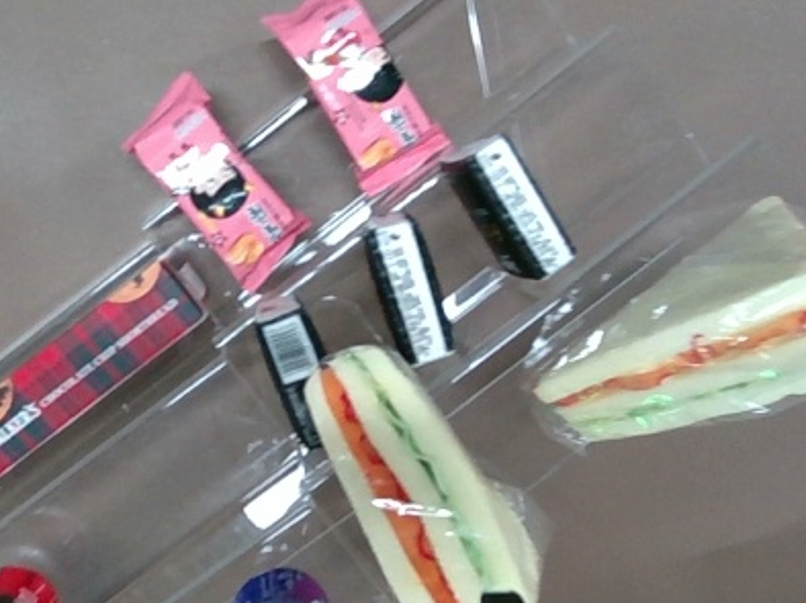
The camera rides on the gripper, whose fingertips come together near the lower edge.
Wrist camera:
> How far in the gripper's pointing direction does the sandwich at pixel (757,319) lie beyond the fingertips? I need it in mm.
164 mm ahead.
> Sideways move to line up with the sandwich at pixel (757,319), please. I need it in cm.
About 18.9 cm to the right, I think.
